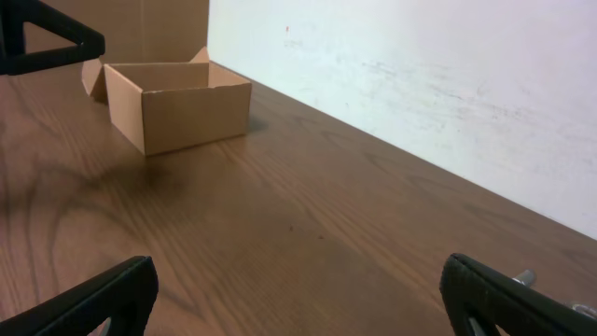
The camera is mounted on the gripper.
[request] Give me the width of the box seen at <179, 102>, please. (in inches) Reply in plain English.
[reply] My estimate is 9.2 inches.
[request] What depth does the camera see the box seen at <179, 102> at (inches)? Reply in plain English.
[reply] It's about 17.3 inches away.
